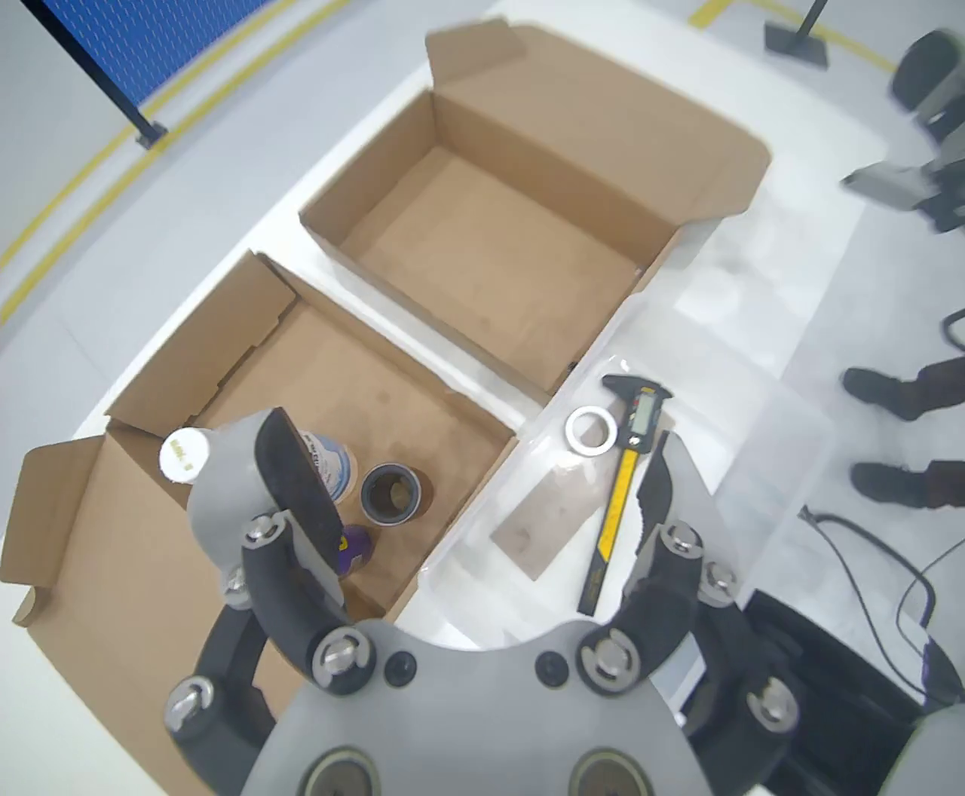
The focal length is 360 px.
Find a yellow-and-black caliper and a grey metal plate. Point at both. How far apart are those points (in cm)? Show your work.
Yellow-and-black caliper: at (618, 491), depth: about 34.4 cm
Grey metal plate: at (546, 528), depth: about 34.8 cm
Gap in the image plane: about 7.7 cm
Depth gap = 34.8 - 34.4 = 0.4 cm
Total distance = sqrt(gap in the image plane^2 + depth gap^2) = sqrt(7.7^2 + 0.4^2) = 7.7 cm
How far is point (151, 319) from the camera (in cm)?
137.6
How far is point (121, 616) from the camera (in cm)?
32.2
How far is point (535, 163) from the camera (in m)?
0.383
